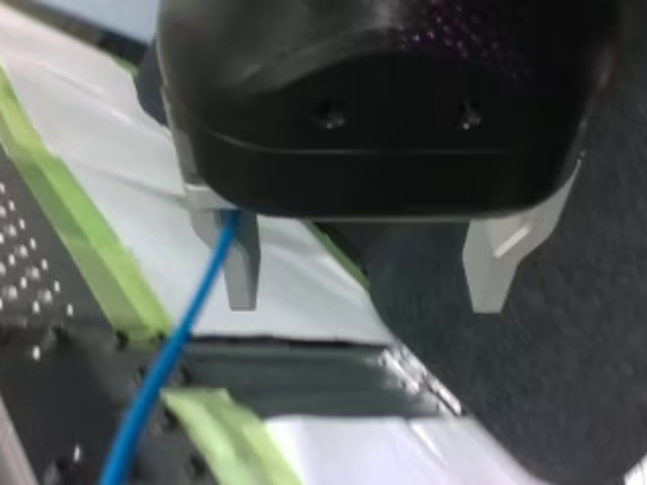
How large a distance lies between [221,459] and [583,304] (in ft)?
1.15

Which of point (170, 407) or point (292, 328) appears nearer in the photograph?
point (170, 407)

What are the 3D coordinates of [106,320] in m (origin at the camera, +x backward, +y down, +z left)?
(-0.357, 0.045, 0.127)

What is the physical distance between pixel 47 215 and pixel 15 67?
300 millimetres

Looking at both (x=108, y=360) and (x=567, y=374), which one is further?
(x=567, y=374)

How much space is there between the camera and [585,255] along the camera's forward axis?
52.1cm

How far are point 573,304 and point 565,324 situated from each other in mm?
19

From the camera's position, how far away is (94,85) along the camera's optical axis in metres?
0.78

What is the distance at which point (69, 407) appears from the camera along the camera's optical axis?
0.28 metres

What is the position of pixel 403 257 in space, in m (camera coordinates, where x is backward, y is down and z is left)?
(-0.674, 0.017, -0.088)

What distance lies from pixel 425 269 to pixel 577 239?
6.49 inches

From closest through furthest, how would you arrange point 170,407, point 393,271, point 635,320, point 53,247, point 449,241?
point 170,407
point 53,247
point 635,320
point 449,241
point 393,271

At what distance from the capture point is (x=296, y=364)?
0.47 metres

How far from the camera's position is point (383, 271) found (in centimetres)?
69.9

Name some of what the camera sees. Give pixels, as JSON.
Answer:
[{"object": "blue cable", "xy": [162, 368]}]

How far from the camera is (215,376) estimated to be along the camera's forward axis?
1.266ft

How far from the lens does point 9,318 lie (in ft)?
1.01

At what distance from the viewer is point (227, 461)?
12.29 inches
